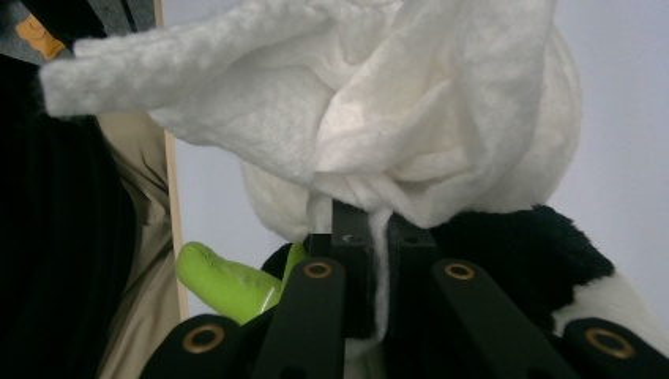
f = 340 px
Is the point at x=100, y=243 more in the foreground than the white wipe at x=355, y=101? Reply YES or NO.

NO.

